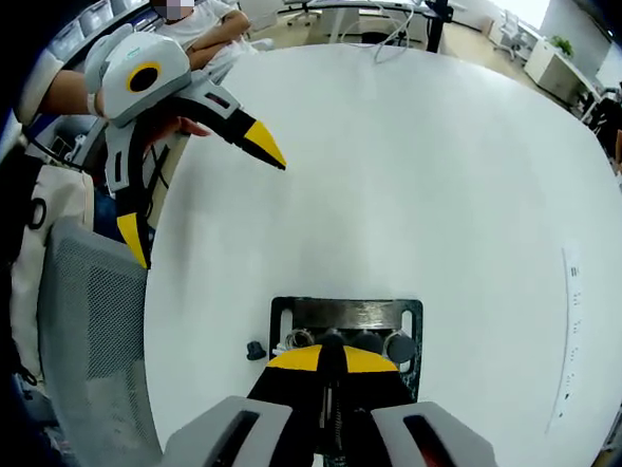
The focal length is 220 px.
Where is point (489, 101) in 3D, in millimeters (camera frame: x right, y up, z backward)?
(326, 253, -262)

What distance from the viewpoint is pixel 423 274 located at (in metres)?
0.19

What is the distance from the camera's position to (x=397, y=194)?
222 millimetres

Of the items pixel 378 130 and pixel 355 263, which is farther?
pixel 378 130

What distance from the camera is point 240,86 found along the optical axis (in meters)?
0.34

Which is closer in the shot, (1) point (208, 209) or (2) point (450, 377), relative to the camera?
(2) point (450, 377)

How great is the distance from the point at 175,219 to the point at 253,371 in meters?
0.21

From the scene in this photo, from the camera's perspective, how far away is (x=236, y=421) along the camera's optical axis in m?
0.04

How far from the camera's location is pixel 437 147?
236 mm

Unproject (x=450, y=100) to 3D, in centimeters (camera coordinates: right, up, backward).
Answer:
(22.3, 22.2, -26.6)

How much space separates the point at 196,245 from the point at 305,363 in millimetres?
204

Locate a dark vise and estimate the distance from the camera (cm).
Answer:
(346, 313), 15.0 cm

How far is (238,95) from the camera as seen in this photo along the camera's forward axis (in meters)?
0.33

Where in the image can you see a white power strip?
[569,322]

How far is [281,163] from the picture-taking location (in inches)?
7.47

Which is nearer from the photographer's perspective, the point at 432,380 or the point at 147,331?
the point at 432,380

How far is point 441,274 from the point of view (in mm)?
188

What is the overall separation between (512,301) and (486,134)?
24.4 centimetres

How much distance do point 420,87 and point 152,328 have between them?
531mm
